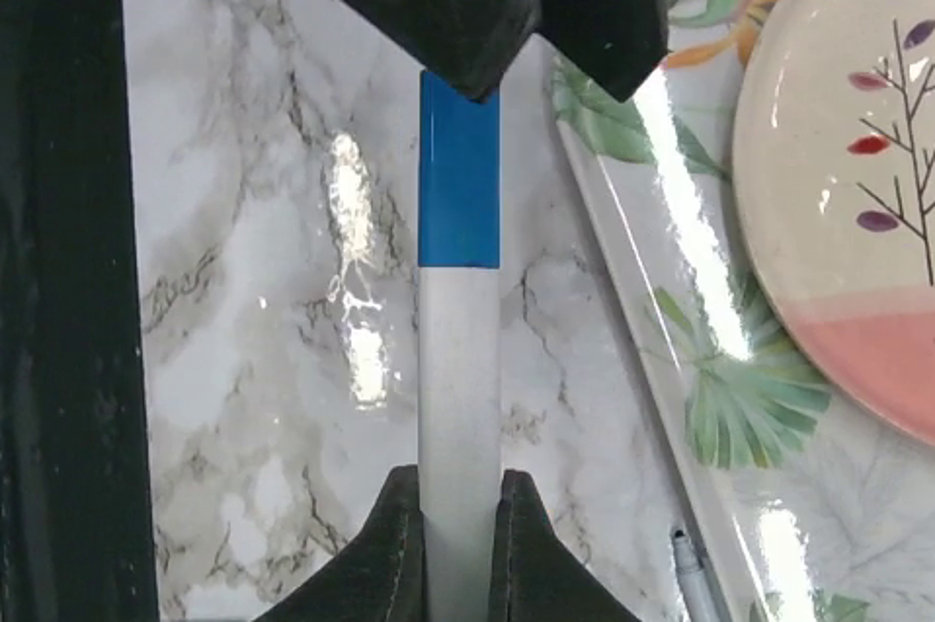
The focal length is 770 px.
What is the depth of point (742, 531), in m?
0.260
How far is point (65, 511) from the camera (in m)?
0.288
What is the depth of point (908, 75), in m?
0.257
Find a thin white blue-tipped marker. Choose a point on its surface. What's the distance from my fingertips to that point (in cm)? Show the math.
Where the fingertips would meet: pixel (469, 489), depth ≈ 14.9 cm
Thin white blue-tipped marker: pixel (459, 164), depth ≈ 11.3 cm
Forward = object depth − fingertip depth = 11.3 − 14.9 = -3.6 cm
Right of the fingertips ≈ 0.0 cm
Down from the fingertips ≈ -5.3 cm
Straight-line distance = √(forward² + right² + down²) = √((-3.6)² + 0.0² + (-5.3)²) = 6.4 cm
